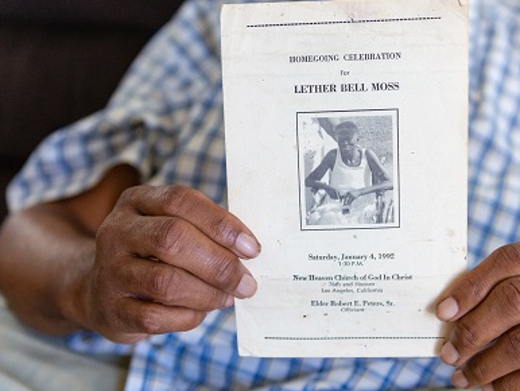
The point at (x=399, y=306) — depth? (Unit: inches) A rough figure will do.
Around 28 inches
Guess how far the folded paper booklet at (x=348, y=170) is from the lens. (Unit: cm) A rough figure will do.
Around 70 centimeters
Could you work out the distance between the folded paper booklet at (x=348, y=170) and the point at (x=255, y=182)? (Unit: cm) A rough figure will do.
Around 6 centimeters
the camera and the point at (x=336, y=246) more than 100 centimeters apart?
No
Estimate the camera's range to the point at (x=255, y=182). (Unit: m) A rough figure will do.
Around 0.71 meters
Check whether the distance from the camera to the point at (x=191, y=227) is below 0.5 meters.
No
